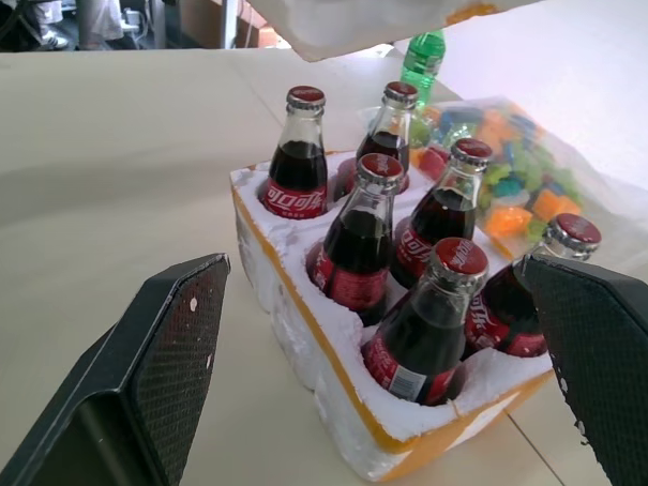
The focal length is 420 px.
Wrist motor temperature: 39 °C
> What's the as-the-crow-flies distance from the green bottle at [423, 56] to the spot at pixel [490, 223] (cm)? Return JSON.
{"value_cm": 30.8}
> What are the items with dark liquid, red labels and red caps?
They are glass bottles of cola.
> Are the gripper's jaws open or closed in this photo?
The gripper is open.
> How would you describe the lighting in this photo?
Bright, with a washed-out look
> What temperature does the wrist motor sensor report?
The wrist motor temperature is 39 °C.
